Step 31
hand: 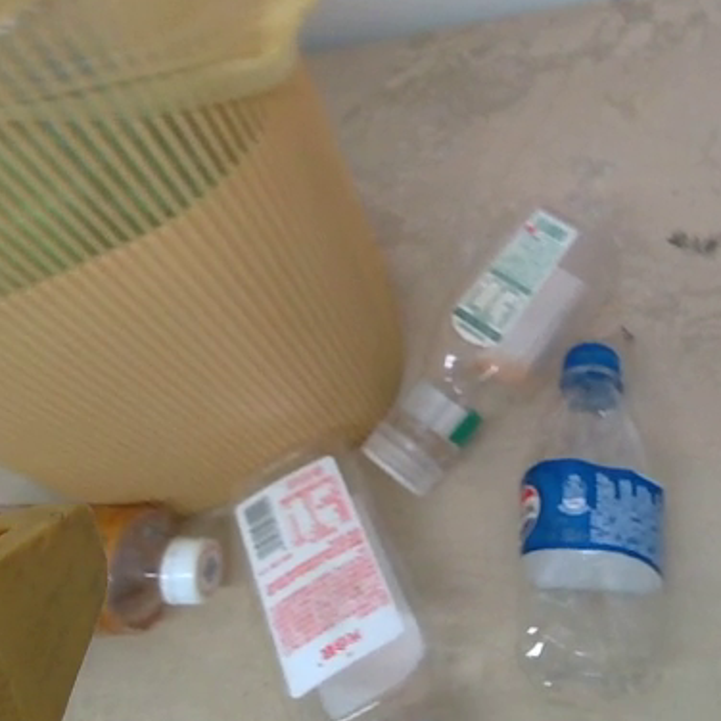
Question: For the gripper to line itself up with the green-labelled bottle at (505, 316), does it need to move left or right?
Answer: right

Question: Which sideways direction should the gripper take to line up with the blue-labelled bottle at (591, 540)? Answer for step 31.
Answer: right

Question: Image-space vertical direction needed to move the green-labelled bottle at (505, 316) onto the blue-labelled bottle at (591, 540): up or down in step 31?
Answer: down

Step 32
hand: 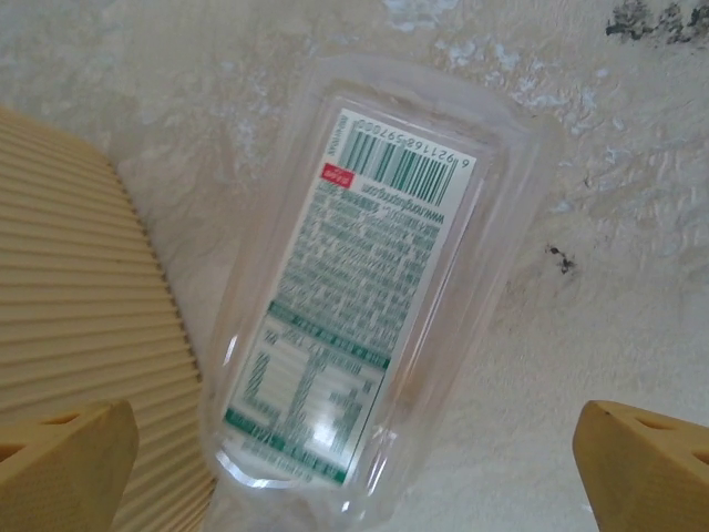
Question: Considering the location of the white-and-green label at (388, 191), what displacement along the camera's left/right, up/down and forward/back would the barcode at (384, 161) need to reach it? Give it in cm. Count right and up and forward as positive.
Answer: (0.1, -0.5, 0.1)

